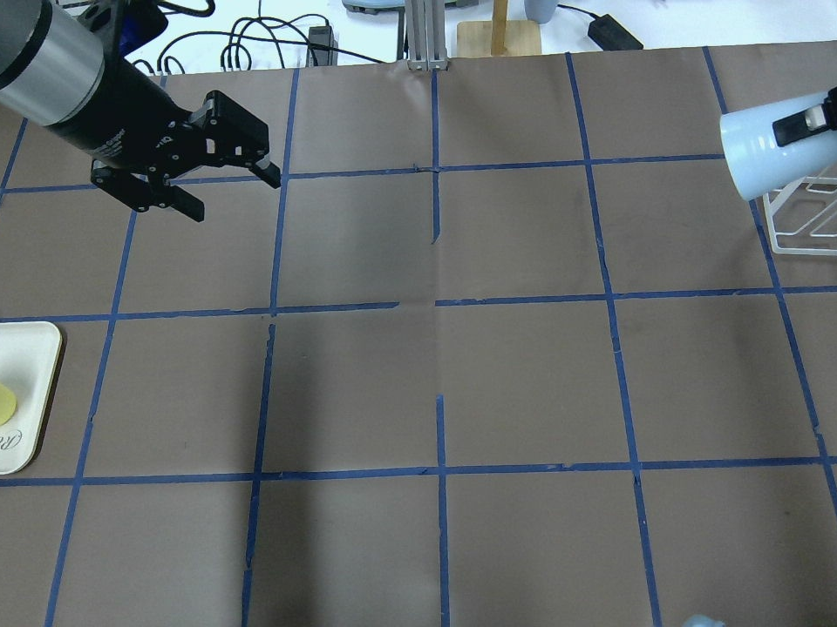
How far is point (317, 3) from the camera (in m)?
1.275
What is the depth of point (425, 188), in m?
0.966
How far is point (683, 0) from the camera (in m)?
1.213
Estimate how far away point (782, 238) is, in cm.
89.7
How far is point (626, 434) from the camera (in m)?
0.793
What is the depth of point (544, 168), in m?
0.972
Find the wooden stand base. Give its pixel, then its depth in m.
(500, 36), 1.144 m
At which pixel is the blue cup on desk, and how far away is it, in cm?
(537, 11), 117.8 cm
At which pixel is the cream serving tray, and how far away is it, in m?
(22, 358), 0.880 m
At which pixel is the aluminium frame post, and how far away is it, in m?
(427, 50), 1.028 m
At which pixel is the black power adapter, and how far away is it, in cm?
(603, 30), 115.7 cm
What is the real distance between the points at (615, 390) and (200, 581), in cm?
58.2
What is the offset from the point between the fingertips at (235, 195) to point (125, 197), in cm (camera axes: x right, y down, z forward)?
-8.5, 0.9, -3.8
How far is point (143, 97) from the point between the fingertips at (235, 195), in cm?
14.3
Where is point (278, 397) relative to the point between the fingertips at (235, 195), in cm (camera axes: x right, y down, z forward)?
-2.2, 22.8, 26.2
